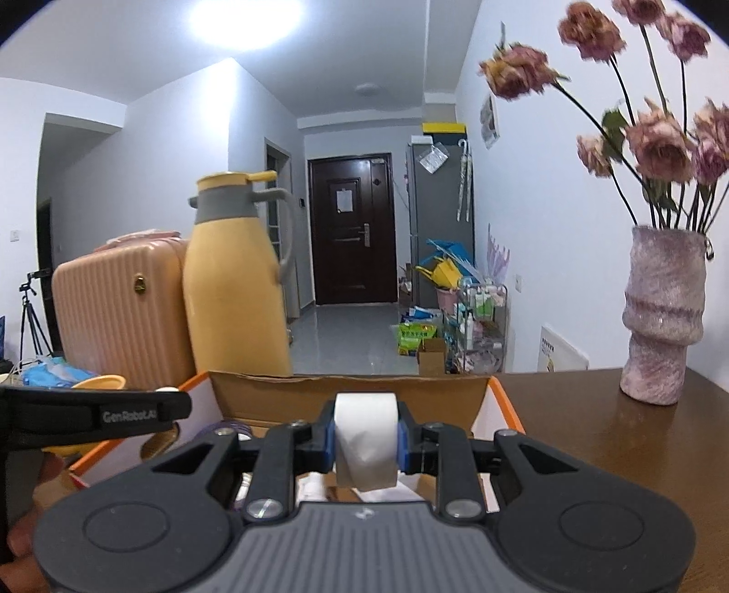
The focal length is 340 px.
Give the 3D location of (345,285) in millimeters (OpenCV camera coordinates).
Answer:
(-290, -631, 4794)

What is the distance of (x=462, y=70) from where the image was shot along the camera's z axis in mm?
2340

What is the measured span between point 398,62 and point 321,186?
2236mm

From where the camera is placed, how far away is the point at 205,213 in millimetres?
392

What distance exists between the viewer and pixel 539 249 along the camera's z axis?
53.01 inches

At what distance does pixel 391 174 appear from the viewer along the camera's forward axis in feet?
14.143

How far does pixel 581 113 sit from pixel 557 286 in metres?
0.685

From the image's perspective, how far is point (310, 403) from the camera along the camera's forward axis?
36.9 centimetres

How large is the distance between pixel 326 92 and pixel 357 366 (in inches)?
123.40

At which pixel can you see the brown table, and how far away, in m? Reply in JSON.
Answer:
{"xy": [592, 434], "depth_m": 0.318}

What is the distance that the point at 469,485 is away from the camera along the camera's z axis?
65 mm

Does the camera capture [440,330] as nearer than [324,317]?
Yes

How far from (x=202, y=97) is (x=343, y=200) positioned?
254.7cm

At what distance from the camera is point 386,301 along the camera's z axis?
4753 millimetres

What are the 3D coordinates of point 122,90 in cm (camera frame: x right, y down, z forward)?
(-238.8, -235.2, 202.1)

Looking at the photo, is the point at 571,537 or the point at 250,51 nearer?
the point at 571,537

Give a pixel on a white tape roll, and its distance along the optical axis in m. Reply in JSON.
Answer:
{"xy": [365, 438], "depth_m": 0.112}

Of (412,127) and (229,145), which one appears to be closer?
(229,145)

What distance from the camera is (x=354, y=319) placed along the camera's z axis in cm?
407.9
